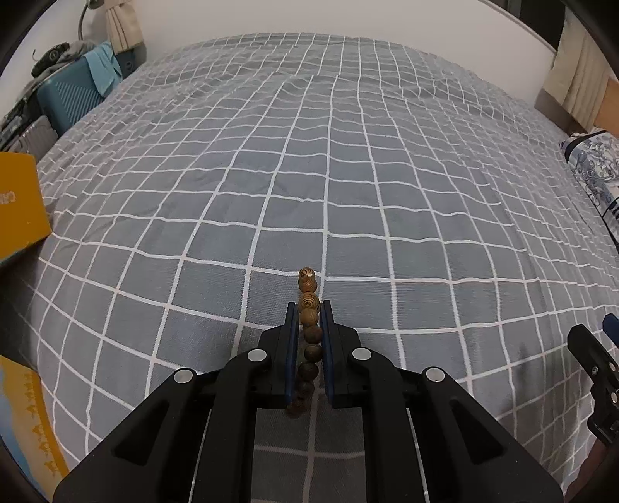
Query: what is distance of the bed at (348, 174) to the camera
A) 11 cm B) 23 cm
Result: B
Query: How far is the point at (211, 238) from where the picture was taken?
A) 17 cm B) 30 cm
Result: A
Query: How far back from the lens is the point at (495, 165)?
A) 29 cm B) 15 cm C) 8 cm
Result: A
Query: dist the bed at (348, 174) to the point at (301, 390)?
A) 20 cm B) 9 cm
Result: A
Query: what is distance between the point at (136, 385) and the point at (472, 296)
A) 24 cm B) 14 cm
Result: A
